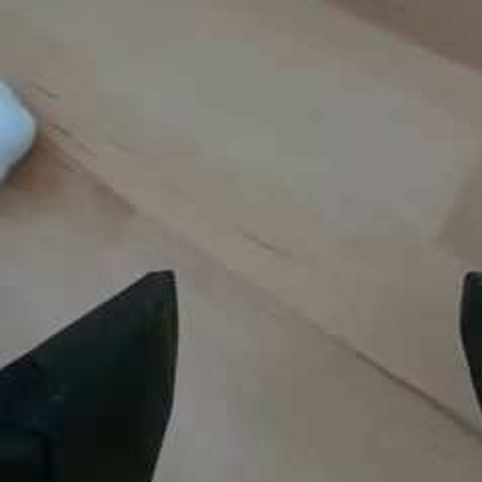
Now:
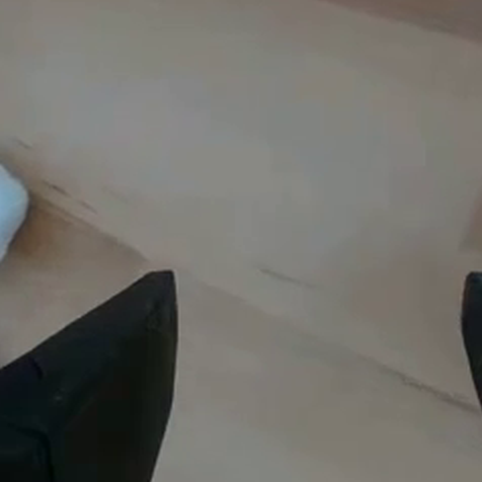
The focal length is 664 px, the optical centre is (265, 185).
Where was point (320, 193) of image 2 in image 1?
[316, 175]
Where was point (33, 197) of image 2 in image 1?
[39, 133]
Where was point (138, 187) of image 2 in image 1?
[144, 143]
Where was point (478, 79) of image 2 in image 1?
[474, 101]
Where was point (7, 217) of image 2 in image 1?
[15, 140]
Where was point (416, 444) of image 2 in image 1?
[364, 422]
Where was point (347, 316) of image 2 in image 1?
[320, 292]
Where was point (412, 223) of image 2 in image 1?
[395, 215]
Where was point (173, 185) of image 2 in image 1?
[178, 147]
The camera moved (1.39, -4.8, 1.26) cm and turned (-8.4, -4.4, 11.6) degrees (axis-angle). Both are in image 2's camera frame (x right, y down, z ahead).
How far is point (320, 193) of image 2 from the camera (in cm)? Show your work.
Same point in image 1: (316, 175)
Lens distortion: small
Corrected for the turn = (316, 175) rotated by (8.4, 4.4, -11.6) degrees = (355, 61)
Shift in y = 61 − 193 = -132 px
Pixels from centre = 61 − 185 = -124 px
Depth = (focal length × move down − pixels from centre × move ahead) / shift = (664 × (-4.8) − (-124) × 1.26) / (-132) = (-3187.2 − (-156.24)) / (-132) = -3030.96 / (-132) = 23.0 cm
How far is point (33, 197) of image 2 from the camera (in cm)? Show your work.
Same point in image 1: (39, 133)
Lens distortion: small
Corrected for the turn = (39, 133) rotated by (8.4, 4.4, -11.6) degrees = (75, 78)
Shift in y = 78 − 197 = -119 px
Pixels from centre = 78 − 185 = -107 px
Depth = (focal length × move down − pixels from centre × move ahead) / shift = (664 × (-4.8) − (-107) × 1.26) / (-119) = (-3187.2 − (-134.82)) / (-119) = -3052.38 / (-119) = 25.7 cm
